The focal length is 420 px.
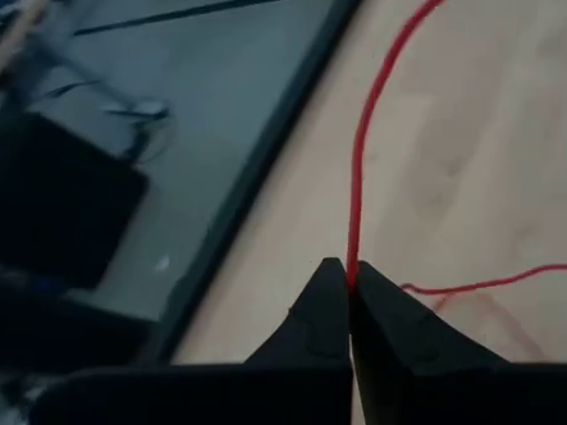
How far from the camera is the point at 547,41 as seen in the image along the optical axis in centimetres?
27.1

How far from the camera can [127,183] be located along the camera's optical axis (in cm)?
198.0

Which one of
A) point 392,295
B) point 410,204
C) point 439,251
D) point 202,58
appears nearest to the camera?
point 392,295

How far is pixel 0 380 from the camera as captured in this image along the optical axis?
2.078 metres

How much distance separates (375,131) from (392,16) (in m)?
0.130

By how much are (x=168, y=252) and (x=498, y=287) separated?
1.631 meters

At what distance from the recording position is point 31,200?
5.584 ft

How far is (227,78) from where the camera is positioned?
207.4 centimetres

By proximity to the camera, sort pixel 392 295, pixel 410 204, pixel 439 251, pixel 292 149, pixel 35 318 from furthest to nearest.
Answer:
pixel 35 318 → pixel 292 149 → pixel 410 204 → pixel 439 251 → pixel 392 295

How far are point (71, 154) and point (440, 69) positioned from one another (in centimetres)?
178.4

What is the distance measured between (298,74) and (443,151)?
0.560 feet

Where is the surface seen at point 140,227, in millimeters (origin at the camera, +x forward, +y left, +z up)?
(1954, 653, -67)

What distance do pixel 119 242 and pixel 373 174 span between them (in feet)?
6.166

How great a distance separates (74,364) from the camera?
784 millimetres

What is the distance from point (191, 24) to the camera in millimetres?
2617

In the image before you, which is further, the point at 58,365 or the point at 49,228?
the point at 49,228

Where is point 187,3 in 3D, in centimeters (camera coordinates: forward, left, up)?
(281.7, 64.1, 140.8)

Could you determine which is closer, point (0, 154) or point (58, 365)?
point (58, 365)

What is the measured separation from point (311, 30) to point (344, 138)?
1.647 metres

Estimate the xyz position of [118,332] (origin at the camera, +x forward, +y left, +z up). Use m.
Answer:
(0.860, 0.331, -0.241)

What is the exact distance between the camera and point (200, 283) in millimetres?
350

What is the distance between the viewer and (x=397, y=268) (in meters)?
0.266

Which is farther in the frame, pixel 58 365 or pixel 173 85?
pixel 173 85
